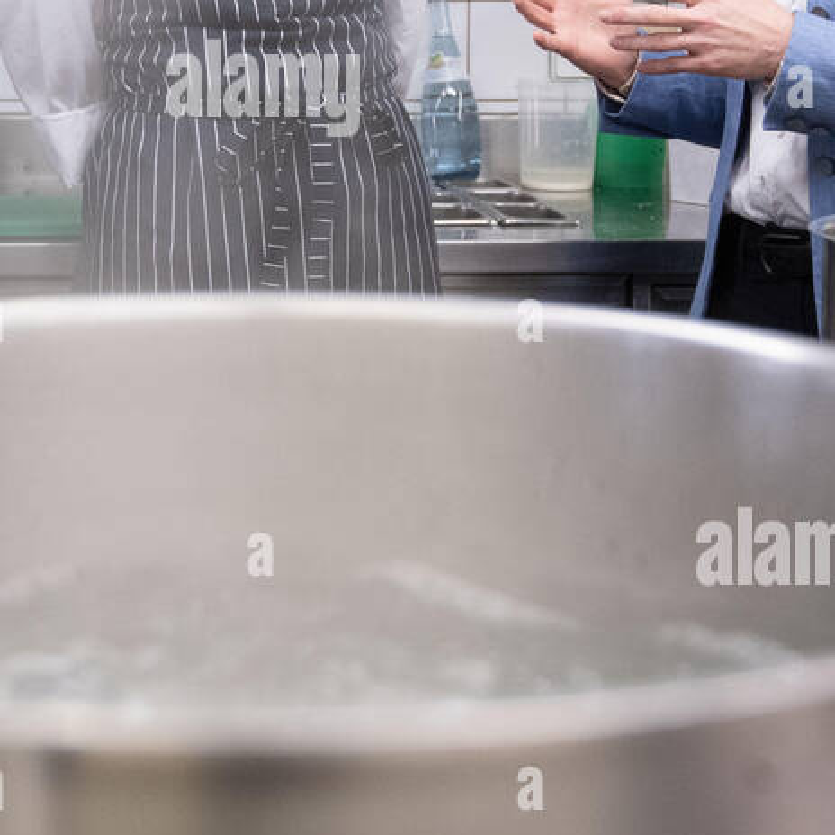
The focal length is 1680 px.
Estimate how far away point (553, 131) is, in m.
2.29
